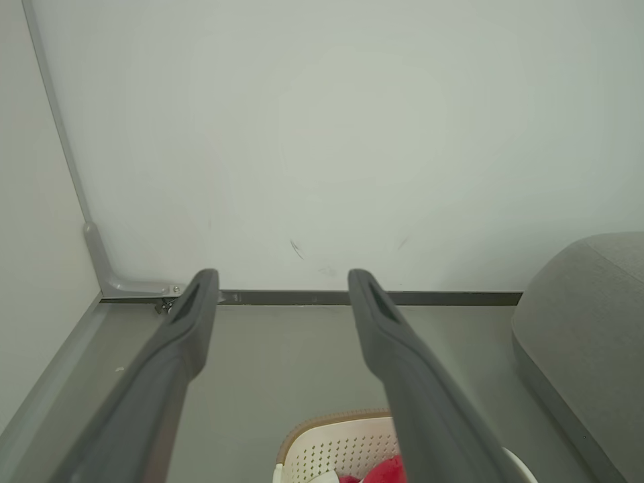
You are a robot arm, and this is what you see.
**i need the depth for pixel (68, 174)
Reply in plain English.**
Along the camera's viewing axis, pixel (68, 174) is 63.2 cm out.

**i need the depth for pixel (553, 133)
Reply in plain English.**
Along the camera's viewing axis, pixel (553, 133) is 72.5 cm out.

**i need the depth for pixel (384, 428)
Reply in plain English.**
Along the camera's viewing axis, pixel (384, 428) is 47.4 cm out.

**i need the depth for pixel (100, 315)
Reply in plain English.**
Along the camera's viewing axis, pixel (100, 315) is 77.2 cm out.

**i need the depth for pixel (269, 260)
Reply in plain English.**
Along the camera's viewing axis, pixel (269, 260) is 82.1 cm out.

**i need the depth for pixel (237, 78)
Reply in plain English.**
Along the camera's viewing axis, pixel (237, 78) is 61.4 cm out.

